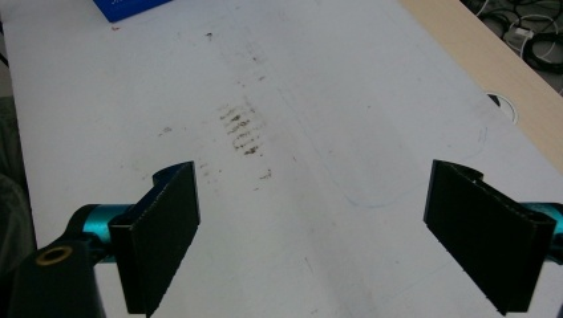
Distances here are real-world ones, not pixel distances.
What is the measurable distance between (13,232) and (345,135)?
402mm

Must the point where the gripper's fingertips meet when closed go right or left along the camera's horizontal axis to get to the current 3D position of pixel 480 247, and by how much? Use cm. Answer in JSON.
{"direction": "right", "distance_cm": 4.6}

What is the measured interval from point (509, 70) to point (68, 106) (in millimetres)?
552

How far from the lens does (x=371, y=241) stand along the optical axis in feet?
0.903

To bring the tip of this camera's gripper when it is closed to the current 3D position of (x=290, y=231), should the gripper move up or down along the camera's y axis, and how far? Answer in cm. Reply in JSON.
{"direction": "down", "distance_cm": 6.5}

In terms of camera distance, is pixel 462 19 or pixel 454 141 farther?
pixel 462 19

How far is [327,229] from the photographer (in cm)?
28.2

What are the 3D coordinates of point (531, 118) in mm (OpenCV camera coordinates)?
(292, -47, 334)

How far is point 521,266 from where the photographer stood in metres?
0.067

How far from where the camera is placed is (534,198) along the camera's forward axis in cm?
28.1

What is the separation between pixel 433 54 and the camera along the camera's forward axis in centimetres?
34.9

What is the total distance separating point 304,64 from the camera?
0.355 m

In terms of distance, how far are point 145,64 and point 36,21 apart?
197 mm

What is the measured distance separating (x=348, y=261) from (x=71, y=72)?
41.2cm

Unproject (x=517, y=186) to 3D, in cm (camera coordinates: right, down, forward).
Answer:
(23.6, 2.8, 28.6)

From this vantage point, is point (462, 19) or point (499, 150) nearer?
point (499, 150)

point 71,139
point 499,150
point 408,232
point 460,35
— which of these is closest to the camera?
point 408,232

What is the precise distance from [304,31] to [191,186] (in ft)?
1.097

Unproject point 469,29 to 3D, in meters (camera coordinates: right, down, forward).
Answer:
(0.254, -0.174, 0.386)

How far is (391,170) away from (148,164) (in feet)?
0.861

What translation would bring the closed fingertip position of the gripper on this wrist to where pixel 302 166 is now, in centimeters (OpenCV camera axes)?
(1.3, 0.2, 19.5)

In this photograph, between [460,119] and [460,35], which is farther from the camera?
[460,35]

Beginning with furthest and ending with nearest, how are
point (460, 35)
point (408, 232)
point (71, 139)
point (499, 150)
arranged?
point (460, 35) > point (71, 139) > point (499, 150) > point (408, 232)

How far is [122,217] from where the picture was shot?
0.223 ft

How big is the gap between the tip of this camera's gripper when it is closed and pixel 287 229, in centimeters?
18.4

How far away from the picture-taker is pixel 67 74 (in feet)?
1.225

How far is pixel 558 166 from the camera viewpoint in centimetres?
31.2
